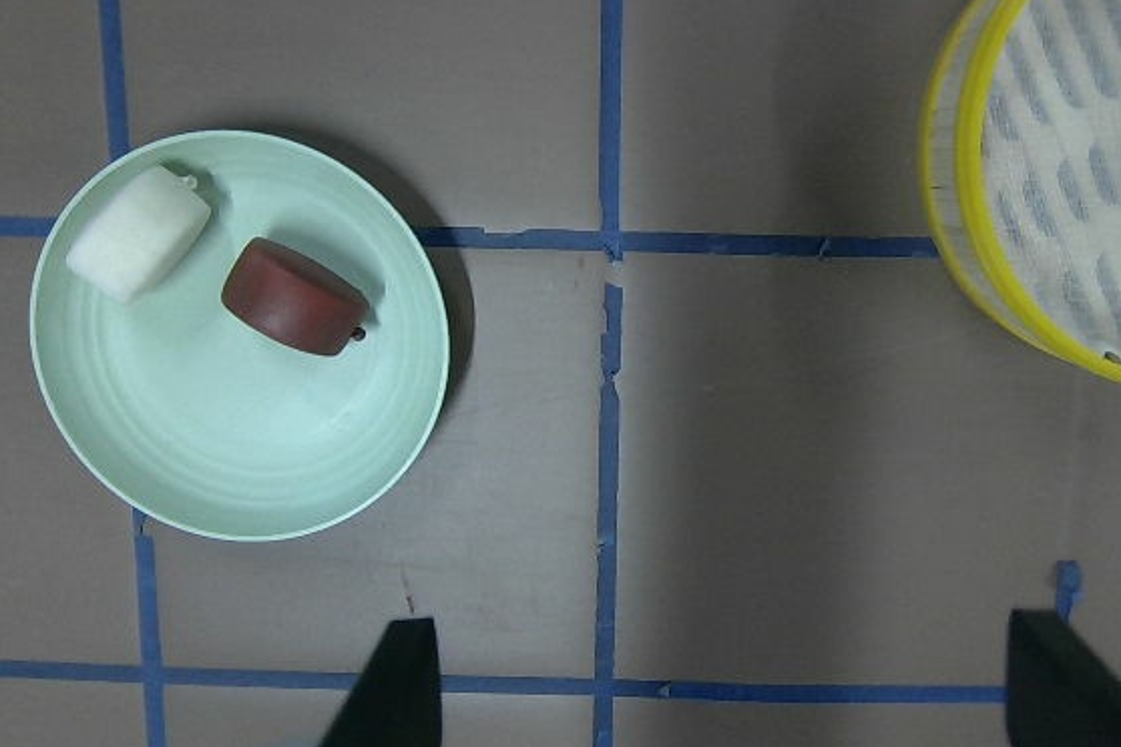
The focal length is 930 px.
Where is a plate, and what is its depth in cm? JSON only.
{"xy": [236, 464], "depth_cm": 47.8}
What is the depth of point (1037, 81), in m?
0.424
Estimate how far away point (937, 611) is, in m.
0.493
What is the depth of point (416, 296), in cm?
45.6
